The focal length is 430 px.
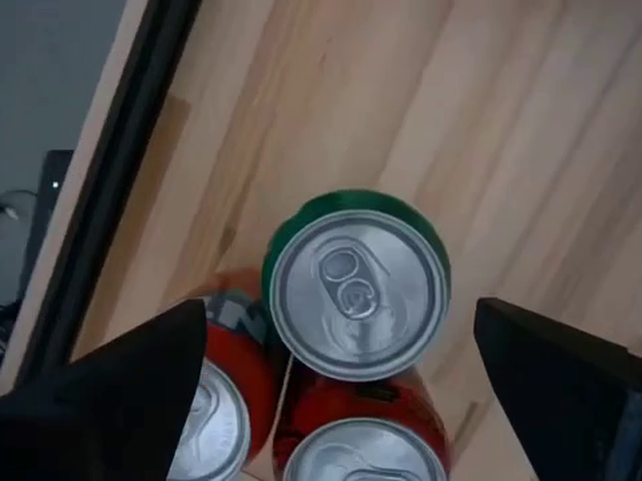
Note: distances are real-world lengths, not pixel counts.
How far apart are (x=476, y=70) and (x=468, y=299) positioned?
12.9 cm

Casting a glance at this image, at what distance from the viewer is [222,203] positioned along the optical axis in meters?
0.255

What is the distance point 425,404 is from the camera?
15.9 cm

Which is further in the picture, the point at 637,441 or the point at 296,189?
the point at 296,189

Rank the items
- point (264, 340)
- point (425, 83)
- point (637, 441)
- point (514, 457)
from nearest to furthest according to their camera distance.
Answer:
1. point (637, 441)
2. point (264, 340)
3. point (425, 83)
4. point (514, 457)

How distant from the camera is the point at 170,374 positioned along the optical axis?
0.083m

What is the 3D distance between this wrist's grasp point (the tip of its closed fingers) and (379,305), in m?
0.027

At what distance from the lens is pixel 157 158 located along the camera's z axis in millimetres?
253

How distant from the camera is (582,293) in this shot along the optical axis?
0.254m

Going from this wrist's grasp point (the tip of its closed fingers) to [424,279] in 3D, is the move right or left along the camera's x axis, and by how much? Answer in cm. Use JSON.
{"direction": "right", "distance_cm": 2.7}

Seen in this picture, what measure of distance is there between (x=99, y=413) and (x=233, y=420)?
3.48 inches

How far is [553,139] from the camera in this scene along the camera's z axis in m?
0.244

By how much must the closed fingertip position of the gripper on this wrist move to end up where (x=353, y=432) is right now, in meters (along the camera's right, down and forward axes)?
(0.006, 0.042, 0.031)

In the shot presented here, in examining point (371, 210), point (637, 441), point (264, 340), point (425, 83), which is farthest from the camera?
point (425, 83)

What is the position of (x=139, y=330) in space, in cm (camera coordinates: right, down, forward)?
(-3.6, 1.8, 8.4)

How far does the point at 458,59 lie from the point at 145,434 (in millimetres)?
239

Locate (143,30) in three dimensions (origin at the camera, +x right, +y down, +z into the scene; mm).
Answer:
(-96, -114, 229)

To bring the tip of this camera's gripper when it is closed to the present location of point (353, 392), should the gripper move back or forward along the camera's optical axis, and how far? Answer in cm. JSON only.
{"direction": "forward", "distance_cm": 4.1}

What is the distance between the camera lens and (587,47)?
9.37 inches

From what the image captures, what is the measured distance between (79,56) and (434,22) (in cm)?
113.2

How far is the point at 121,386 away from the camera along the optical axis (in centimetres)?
6.5

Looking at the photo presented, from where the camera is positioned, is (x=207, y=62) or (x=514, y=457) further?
(x=514, y=457)

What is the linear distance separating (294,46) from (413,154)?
9.0 centimetres

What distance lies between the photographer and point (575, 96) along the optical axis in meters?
0.241

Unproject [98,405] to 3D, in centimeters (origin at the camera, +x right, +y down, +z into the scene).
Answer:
(-3.2, 2.3, 5.9)

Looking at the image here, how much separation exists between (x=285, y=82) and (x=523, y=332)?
0.200 meters
